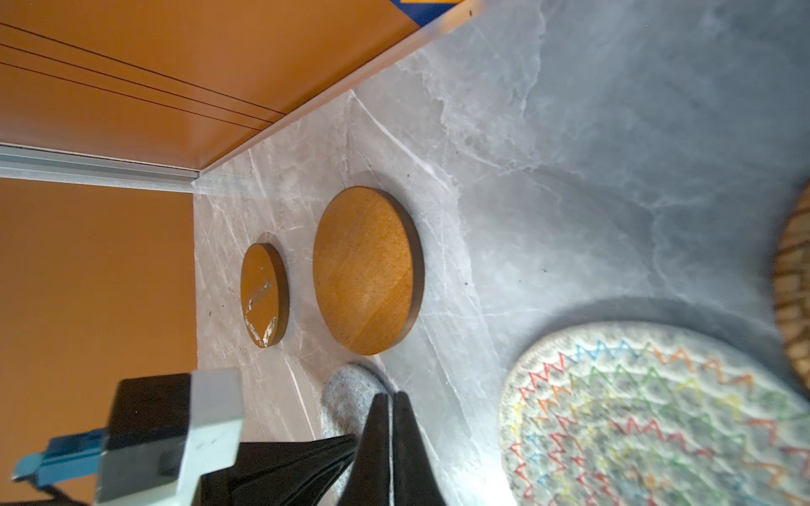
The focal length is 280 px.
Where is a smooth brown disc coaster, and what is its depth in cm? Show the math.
Pixel: (367, 254)
Endpoints: (368, 188), (368, 354)
Size in the image = 354 - 188 = 166 px
Real size ≈ 10.4 cm
Depth = focal length * real size / size in the image = 280 * 10.4 / 166 = 17.5 cm
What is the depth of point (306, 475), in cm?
17.2
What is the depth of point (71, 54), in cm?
22.4
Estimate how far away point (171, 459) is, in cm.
11.0
